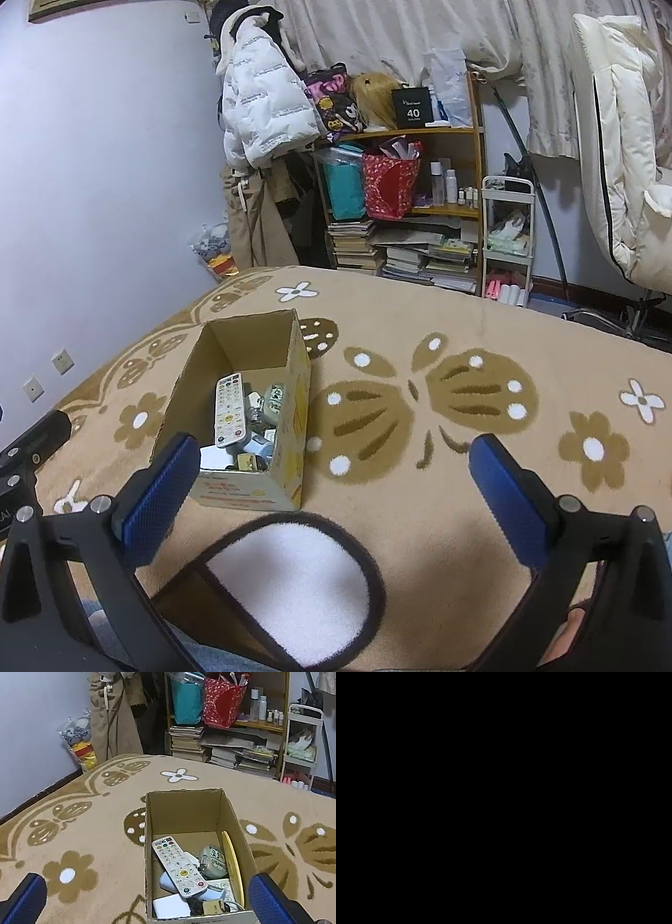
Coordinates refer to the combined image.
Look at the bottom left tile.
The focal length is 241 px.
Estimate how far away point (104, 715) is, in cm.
131.3
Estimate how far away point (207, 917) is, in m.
0.24
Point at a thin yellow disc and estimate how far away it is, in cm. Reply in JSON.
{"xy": [231, 858], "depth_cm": 36.7}
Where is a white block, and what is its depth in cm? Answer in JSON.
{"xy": [170, 908], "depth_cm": 32.9}
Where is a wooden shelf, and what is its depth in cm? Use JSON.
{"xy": [260, 725], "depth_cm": 111.8}
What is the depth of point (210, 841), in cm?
46.2
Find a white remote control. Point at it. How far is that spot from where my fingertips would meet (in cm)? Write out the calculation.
Where the fingertips would meet: at (147, 868), depth ≈ 13.1 cm
White remote control: at (177, 867), depth ≈ 36.5 cm
Forward = object depth − fingertip depth = 36.5 − 13.1 = 23.4 cm
Right of the fingertips ≈ 4.7 cm
Down from the fingertips ≈ 6.1 cm
Distance = √(forward² + right² + down²) = √(23.4² + 4.7² + 6.1²) = 24.6 cm
